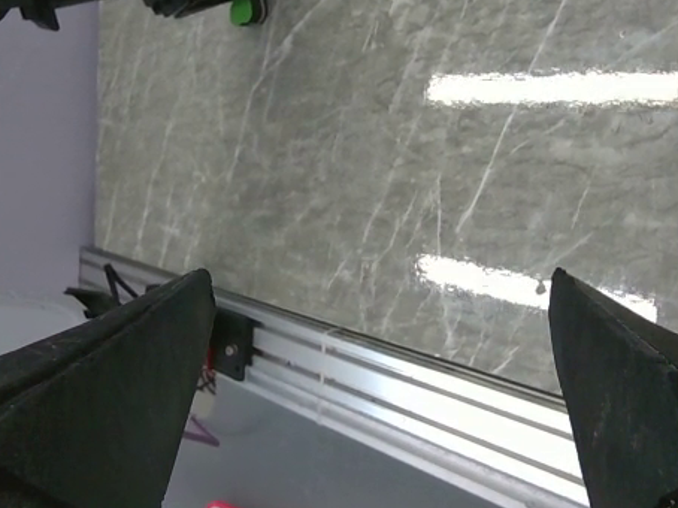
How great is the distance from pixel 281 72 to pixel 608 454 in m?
0.534

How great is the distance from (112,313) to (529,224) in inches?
13.81

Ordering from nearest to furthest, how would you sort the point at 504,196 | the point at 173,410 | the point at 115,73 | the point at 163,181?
the point at 173,410 → the point at 504,196 → the point at 163,181 → the point at 115,73

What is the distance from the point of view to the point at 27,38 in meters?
0.793

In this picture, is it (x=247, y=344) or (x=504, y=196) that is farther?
(x=247, y=344)

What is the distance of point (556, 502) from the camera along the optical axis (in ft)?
1.380

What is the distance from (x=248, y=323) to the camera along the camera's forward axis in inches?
25.22

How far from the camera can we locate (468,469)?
0.470m

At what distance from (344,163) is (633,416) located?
45.7 cm

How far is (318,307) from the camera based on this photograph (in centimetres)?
57.4

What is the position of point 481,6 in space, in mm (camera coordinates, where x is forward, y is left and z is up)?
(422, -107, 187)

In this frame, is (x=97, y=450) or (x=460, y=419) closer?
(x=97, y=450)

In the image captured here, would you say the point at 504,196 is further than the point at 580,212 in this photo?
Yes

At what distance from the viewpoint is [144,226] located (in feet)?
2.565

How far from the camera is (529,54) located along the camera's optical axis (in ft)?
1.314

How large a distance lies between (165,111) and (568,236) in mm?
523

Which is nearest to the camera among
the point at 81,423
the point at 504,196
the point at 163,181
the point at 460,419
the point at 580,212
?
the point at 81,423

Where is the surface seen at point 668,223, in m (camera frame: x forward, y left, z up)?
(0.350, -0.208, 0.019)

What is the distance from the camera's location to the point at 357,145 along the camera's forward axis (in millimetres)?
521

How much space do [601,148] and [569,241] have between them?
6.7cm

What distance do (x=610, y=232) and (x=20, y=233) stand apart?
0.768 meters

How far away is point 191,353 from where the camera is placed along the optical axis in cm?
14.0

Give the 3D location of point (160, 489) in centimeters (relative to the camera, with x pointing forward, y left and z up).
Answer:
(12.5, 3.6, -4.7)
